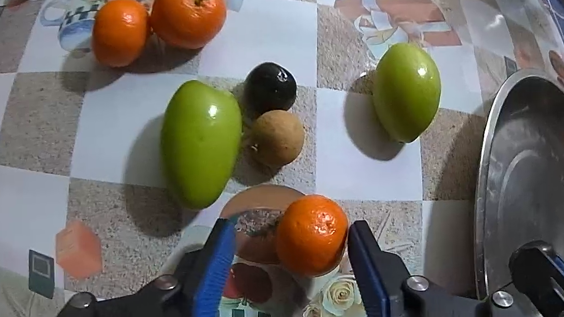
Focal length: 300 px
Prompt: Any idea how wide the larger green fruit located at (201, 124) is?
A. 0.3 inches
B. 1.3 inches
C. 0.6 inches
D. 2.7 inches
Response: B

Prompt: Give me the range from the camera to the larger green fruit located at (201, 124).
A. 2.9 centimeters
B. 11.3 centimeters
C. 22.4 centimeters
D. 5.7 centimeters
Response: B

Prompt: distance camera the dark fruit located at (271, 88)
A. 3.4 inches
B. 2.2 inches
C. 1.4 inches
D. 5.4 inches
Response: D

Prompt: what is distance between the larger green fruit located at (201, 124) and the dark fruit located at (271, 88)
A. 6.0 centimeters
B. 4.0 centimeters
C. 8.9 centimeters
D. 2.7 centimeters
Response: B

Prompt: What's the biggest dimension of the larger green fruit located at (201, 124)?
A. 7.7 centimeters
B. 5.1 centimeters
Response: B

